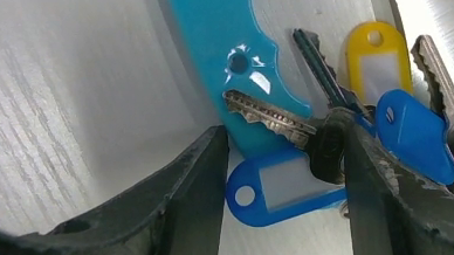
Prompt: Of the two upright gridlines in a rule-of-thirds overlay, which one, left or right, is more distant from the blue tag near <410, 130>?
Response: left

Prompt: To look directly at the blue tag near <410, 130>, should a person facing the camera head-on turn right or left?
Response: left

